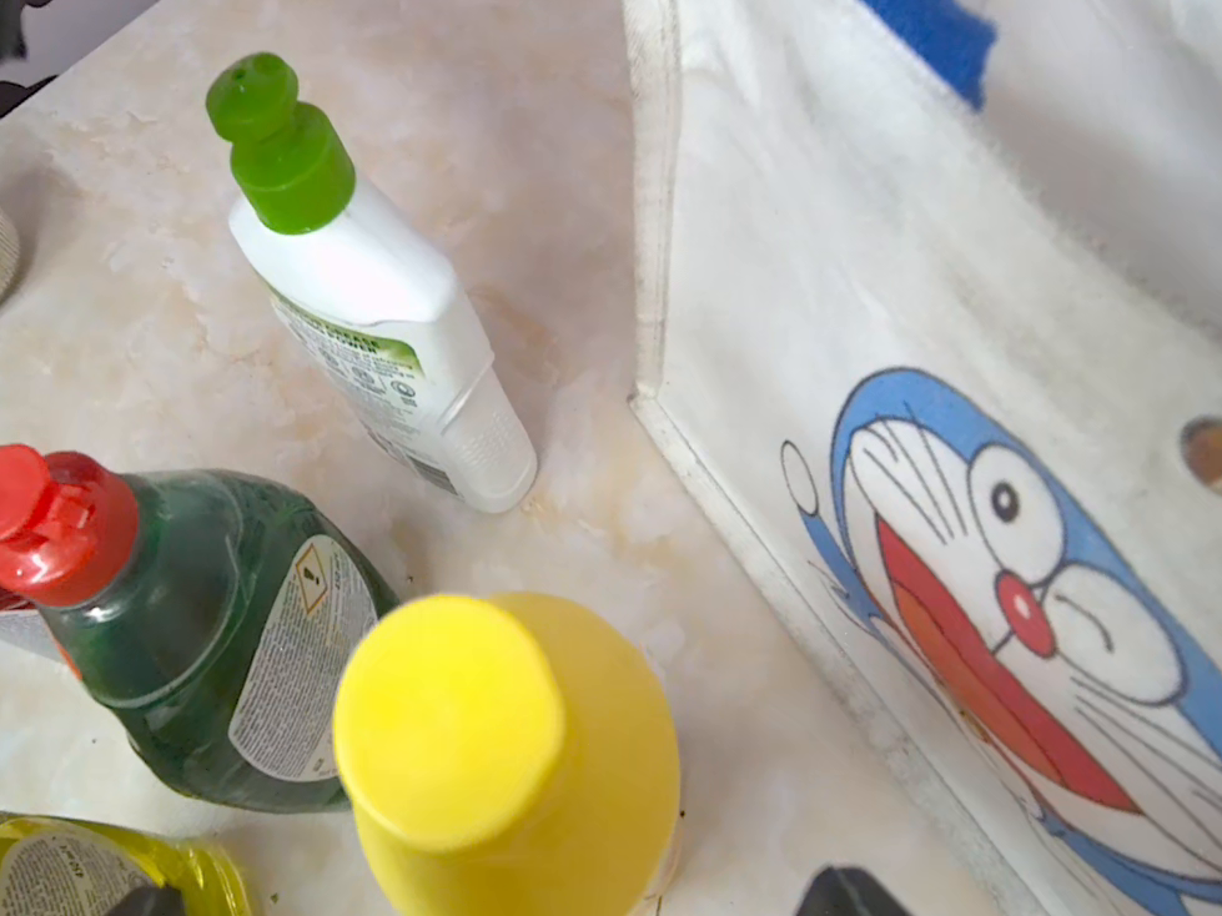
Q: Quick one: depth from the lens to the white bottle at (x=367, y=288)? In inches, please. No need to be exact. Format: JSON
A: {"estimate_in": 10}
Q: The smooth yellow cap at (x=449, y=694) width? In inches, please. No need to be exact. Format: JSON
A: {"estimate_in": 1}
